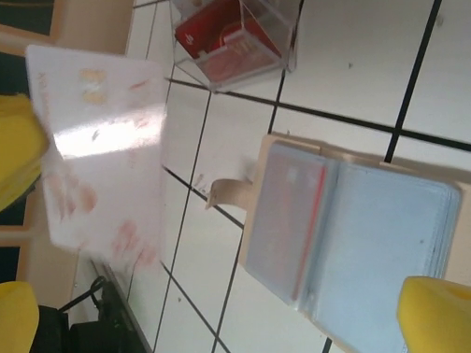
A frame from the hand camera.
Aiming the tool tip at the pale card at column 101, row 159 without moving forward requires 1.6 in left and 0.5 in up.
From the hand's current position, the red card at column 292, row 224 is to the right.
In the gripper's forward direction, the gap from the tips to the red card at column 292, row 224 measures 4.9 in.
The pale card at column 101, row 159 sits 5.3 in from the camera.
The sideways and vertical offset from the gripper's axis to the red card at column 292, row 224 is 2.0 in right and 2.6 in down.
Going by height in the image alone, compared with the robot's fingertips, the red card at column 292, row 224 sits higher.
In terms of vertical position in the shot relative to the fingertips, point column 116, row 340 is further down.
